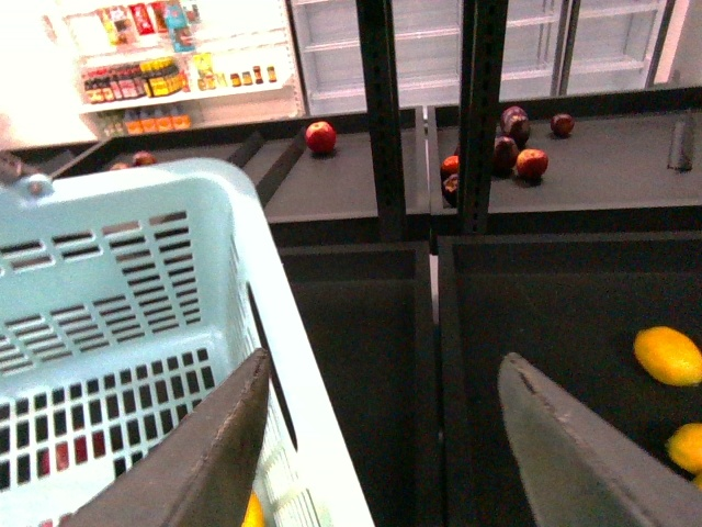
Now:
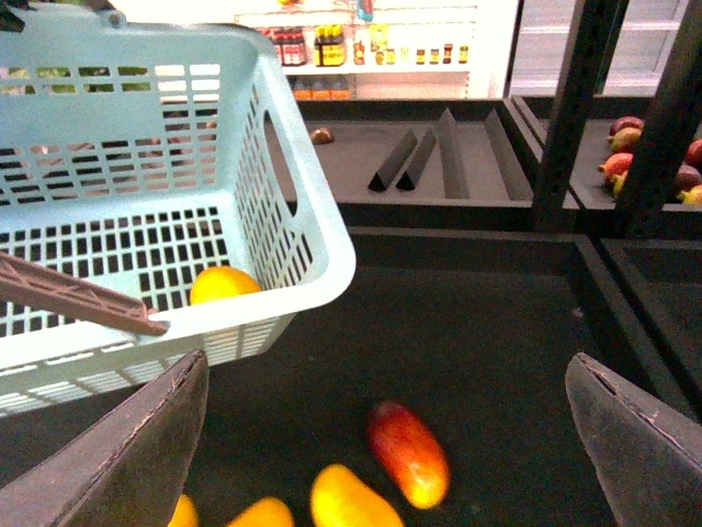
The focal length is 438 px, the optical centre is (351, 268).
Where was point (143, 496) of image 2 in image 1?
on the gripper
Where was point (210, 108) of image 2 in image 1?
[181, 254]
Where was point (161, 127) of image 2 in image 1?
[123, 284]
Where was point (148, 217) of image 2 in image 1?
[123, 375]
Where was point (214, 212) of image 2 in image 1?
[203, 356]
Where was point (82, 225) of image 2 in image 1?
[42, 398]
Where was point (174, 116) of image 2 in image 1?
[138, 271]
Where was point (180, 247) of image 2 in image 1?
[163, 413]
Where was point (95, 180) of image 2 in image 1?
[51, 346]
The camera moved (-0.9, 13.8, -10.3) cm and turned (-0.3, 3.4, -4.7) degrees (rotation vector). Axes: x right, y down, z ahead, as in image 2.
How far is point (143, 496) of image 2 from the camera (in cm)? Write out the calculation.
Match in image 1: it moves with the camera, so can't triangulate
Depth by eye ≈ 7.4 cm
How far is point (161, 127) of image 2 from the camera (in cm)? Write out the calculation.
Match in image 1: (123, 284)
Lens distortion: small
Corrected for the turn = (123, 284) rotated by (0.3, -3.4, 4.7) degrees = (88, 262)
Disparity in y = 262 - 127 = 135 px
Pixels from centre = 262 - 268 = -6 px
Depth = (focal length · move down - pixels from centre · move ahead) / disparity = (438 · 13.8 - (-6) · (-10.3)) / 135 = (6044.4 - 61.8) / 135 = 5982.6 / 135 = 44.3 cm
